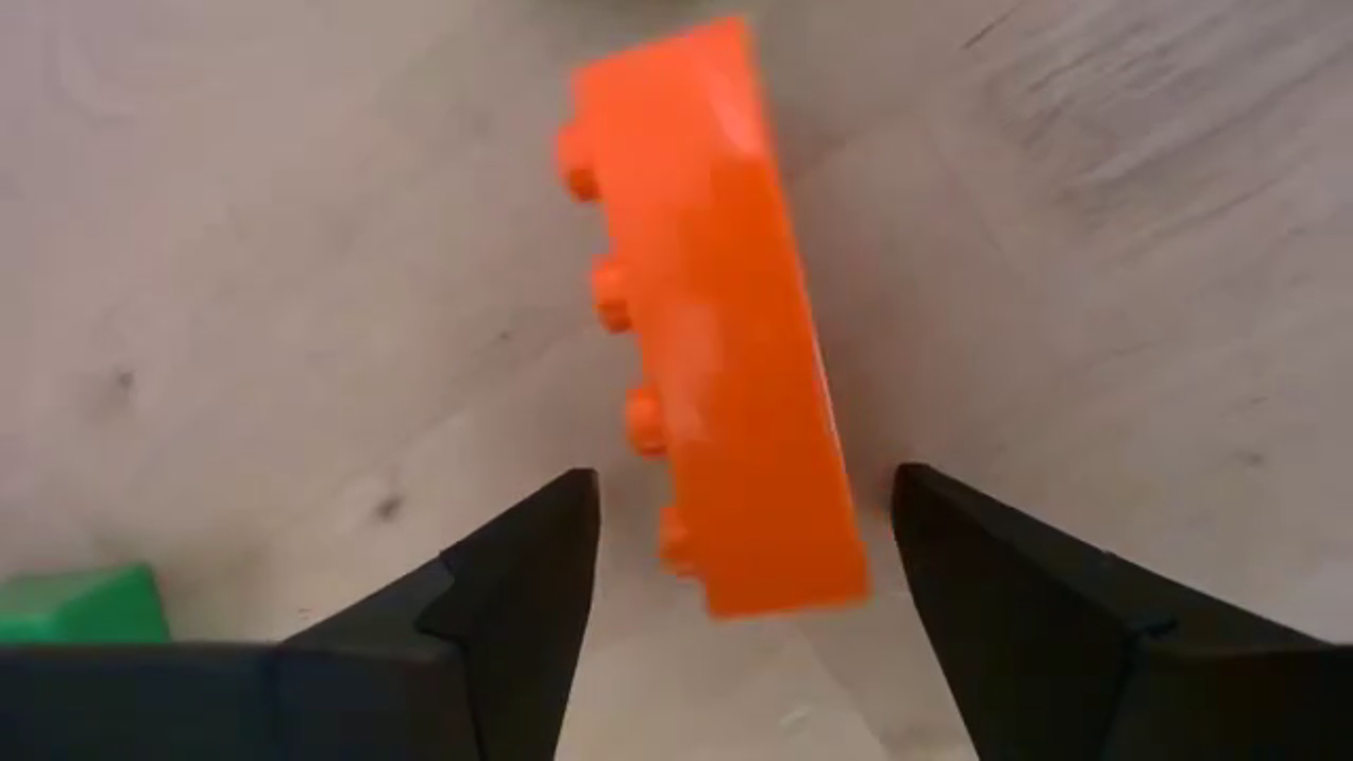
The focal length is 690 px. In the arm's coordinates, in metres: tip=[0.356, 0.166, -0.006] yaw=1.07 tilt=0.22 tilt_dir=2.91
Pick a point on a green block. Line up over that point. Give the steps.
Green block: at (87, 605)
Where the gripper would land: (745, 506)
Error right in the image ≈ -0.106 m
Error up in the image ≈ -0.016 m
Image right, in the arm's axes = (cos(yaw), sin(yaw)) = (cos(1.07), sin(1.07)) = (0.480, 0.877)
Image up, in the arm's axes = (-sin(yaw), cos(yaw)) = (-0.877, 0.480)
Move = error right * image right + error up * image up = -0.106 * (0.480, 0.877) + (-0.016) * (-0.877, 0.480) = (-0.037, -0.101) m
Goal = tip + move = (0.356, 0.166) + (-0.037, -0.101) = (0.319, 0.065) m
Length of the move = sqrt((-0.037)^2 + (-0.101)^2) = 0.108 m
Lined up before moving (within 0.02 m)? 0.108 >= 0.02, so no
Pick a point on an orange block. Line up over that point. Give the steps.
Orange block: at (664, 146)
Where the gripper would land: (745, 506)
Error right in the image ≈ -0.010 m
Error up in the image ≈ 0.049 m
Image right, in the arm's axes = (cos(yaw), sin(yaw)) = (cos(1.07), sin(1.07)) = (0.480, 0.877)
Image up, in the arm's axes = (-sin(yaw), cos(yaw)) = (-0.877, 0.480)
Move = error right * image right + error up * image up = -0.010 * (0.480, 0.877) + 0.049 * (-0.877, 0.480) = (-0.048, 0.015) m
Goal = tip + move = (0.356, 0.166) + (-0.048, 0.015) = (0.308, 0.181) m
Length of the move = sqrt((-0.048)^2 + 0.015^2) = 0.050 m
Lined up before moving (within 0.02 m)? 0.050 >= 0.02, so no
